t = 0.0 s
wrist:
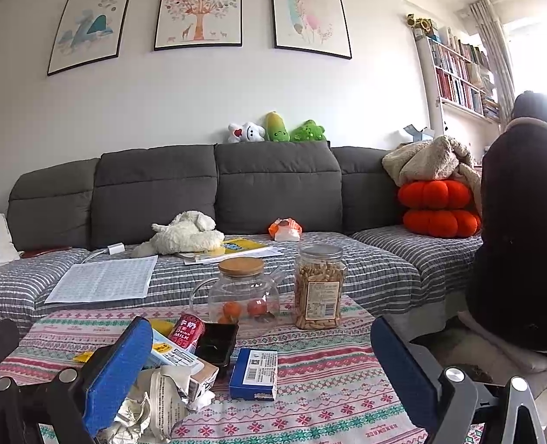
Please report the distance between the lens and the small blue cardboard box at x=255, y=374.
30.2 cm

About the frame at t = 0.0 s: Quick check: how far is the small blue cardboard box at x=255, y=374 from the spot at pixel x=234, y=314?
14.7 cm

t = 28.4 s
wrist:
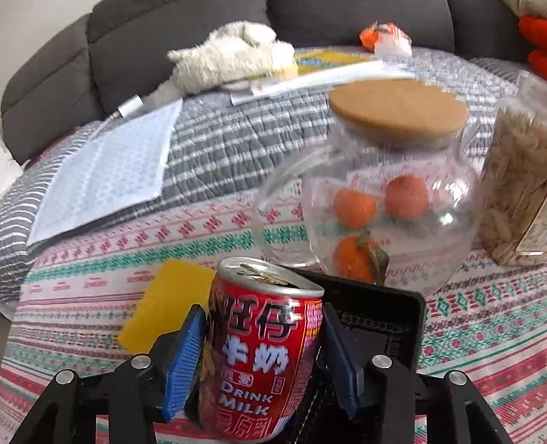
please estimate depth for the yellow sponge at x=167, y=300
17.6 cm

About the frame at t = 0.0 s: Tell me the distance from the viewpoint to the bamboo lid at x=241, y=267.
44.8 cm

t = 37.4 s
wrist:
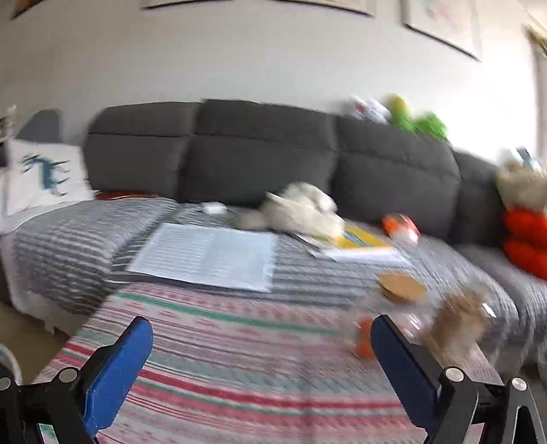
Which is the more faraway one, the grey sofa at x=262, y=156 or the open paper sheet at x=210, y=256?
the grey sofa

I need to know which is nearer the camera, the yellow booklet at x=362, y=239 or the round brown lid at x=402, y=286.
the round brown lid

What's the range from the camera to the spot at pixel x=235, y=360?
34.4 cm

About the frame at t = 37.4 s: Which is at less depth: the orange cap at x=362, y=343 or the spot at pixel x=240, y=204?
the orange cap at x=362, y=343

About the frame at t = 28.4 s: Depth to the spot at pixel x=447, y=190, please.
13.0 cm

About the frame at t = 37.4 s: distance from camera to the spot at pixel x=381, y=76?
107.3 cm

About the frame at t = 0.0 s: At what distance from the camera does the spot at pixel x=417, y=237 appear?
90.0 cm

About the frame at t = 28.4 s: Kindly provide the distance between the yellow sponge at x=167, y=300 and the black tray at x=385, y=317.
14.7 cm

